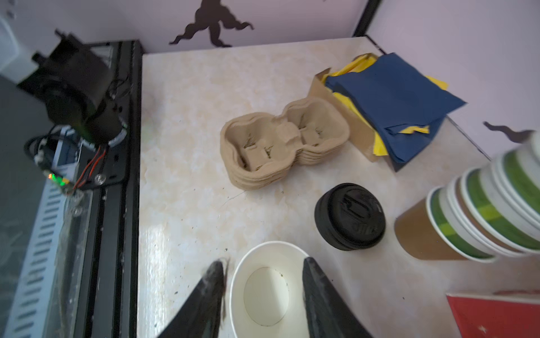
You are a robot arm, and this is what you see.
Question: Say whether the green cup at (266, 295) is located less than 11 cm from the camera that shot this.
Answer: Nope

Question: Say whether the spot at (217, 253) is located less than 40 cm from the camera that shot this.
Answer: Yep

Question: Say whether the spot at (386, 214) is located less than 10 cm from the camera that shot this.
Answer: Nope

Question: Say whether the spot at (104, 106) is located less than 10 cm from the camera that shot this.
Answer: Nope

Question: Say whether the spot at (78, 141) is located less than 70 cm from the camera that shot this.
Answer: Yep

